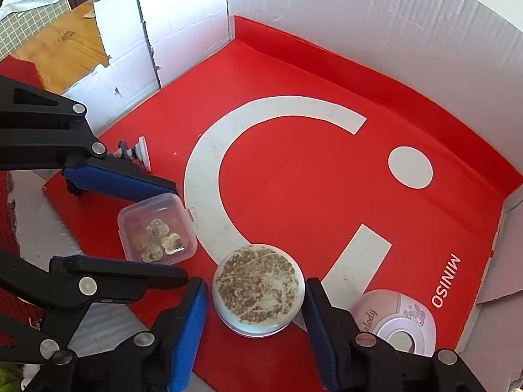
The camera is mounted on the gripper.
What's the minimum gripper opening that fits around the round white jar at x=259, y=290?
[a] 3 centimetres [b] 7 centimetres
a

